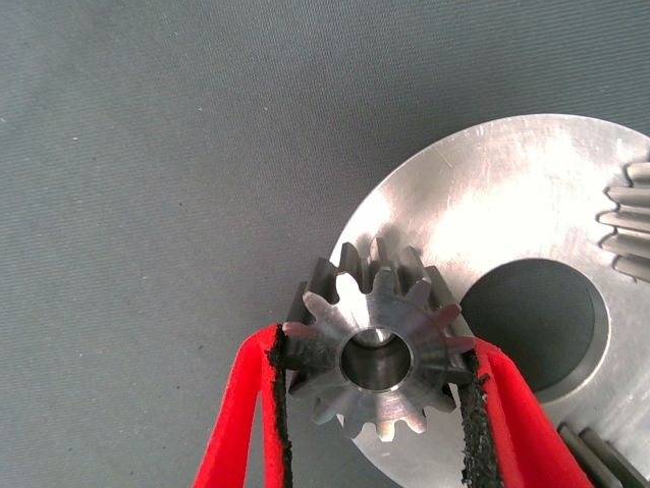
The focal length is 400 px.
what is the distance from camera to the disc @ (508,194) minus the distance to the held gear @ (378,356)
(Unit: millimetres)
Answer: approx. 21 millimeters
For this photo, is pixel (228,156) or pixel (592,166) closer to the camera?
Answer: pixel (592,166)
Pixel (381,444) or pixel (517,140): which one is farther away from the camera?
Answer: pixel (381,444)
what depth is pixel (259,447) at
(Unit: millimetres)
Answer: approx. 144 millimeters
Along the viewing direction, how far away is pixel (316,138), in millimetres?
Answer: approx. 124 millimeters
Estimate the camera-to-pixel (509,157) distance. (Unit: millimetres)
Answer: approx. 108 millimeters
